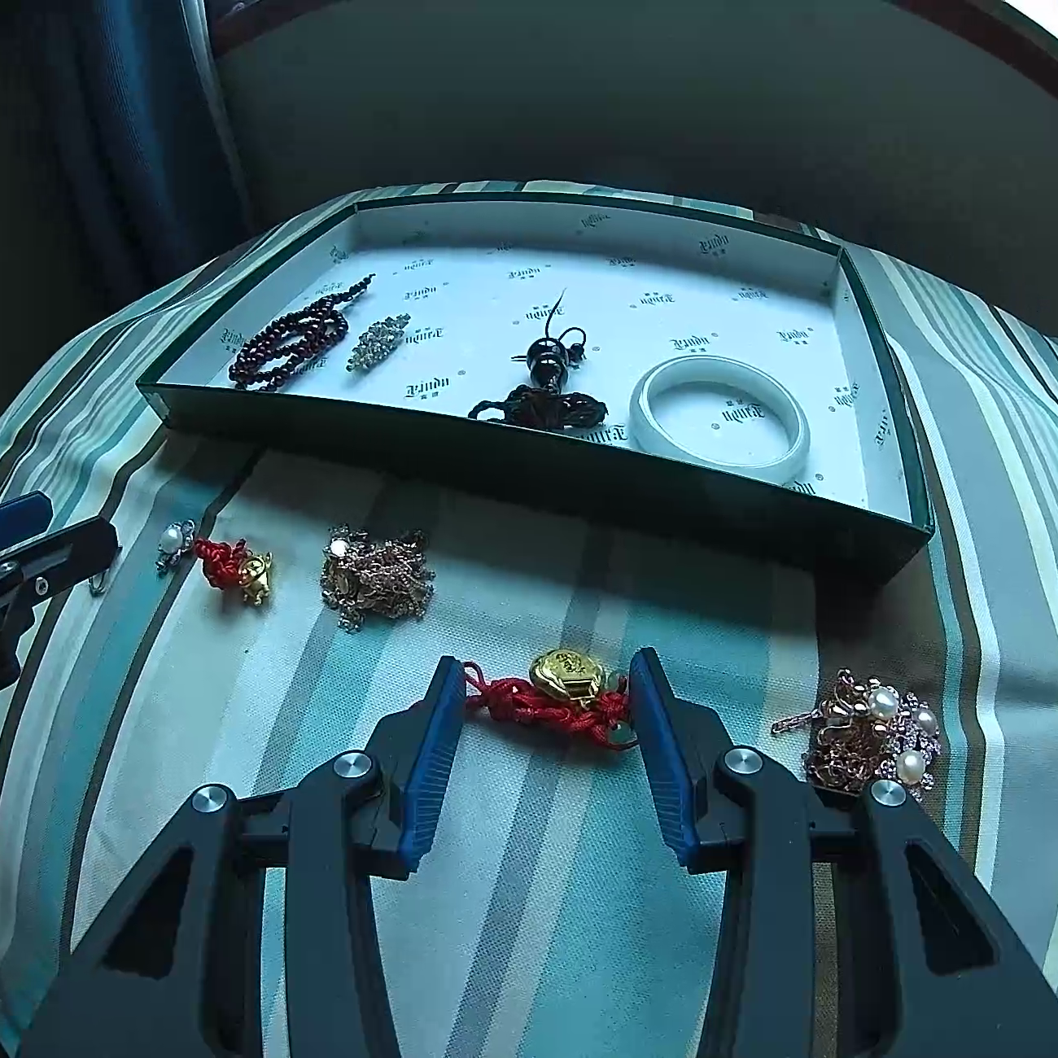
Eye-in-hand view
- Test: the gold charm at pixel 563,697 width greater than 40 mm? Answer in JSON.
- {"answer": false}
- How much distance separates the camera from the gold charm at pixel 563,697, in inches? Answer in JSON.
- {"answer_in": 4.5}
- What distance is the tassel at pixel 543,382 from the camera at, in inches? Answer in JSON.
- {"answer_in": 7.0}
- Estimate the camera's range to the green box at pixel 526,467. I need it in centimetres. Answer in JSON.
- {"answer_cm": 14.3}
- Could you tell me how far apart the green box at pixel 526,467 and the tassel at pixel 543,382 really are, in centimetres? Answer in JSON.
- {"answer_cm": 5.1}
